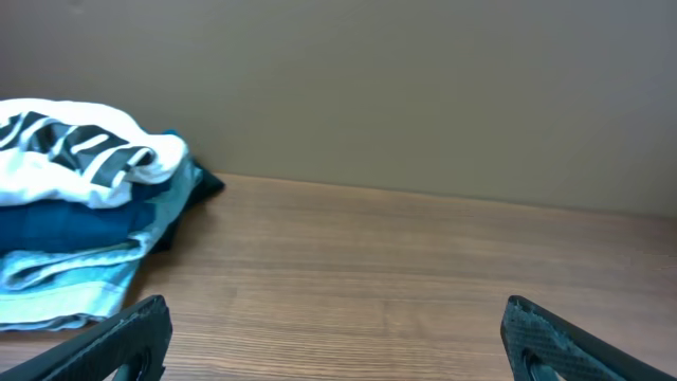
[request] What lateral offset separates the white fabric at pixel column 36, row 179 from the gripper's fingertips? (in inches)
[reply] Left 11.0 in.
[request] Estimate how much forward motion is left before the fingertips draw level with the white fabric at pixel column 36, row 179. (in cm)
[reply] 21.5 cm.
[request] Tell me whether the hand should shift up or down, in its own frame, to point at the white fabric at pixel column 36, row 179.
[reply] Down.
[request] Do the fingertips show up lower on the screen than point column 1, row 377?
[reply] No.
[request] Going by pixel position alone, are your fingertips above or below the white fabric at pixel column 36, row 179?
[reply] Below.
